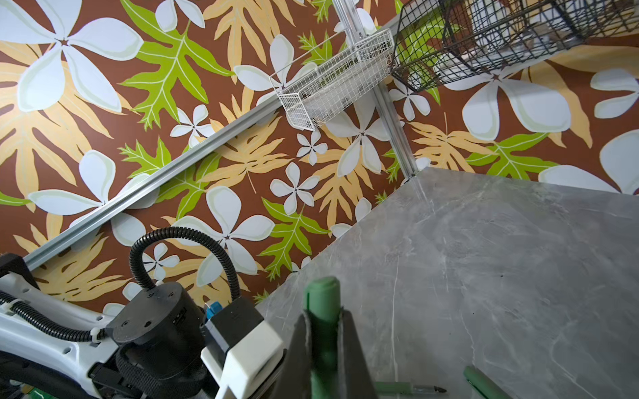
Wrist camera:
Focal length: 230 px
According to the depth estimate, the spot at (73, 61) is 18.0 inches from the camera.
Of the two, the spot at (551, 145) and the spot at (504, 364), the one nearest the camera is the spot at (504, 364).
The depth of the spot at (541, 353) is 10.8 inches.
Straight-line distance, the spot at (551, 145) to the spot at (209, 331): 23.1 inches.
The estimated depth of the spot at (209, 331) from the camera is 5.8 inches.
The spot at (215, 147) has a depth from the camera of 21.9 inches.
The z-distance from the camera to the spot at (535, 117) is 16.1 inches.
